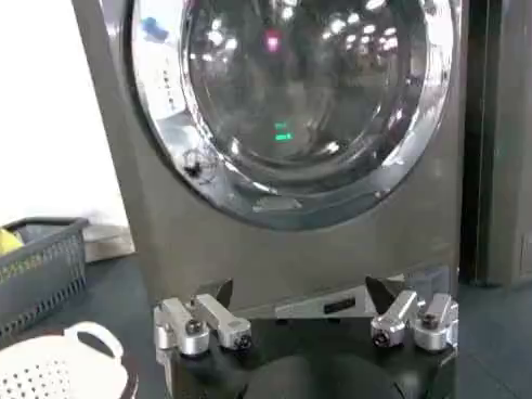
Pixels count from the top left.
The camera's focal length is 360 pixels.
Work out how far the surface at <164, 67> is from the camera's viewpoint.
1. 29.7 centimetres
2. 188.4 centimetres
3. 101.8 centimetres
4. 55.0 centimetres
4.
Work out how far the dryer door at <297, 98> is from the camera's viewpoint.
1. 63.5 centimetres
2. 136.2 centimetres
1.
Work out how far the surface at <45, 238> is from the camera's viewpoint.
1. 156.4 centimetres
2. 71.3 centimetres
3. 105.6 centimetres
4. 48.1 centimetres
3.
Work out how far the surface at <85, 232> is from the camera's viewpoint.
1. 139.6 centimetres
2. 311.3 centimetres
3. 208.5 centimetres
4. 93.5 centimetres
1.
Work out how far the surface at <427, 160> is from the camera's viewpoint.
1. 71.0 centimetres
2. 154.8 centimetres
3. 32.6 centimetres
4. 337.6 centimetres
1.
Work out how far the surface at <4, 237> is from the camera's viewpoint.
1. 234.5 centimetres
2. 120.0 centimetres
2.
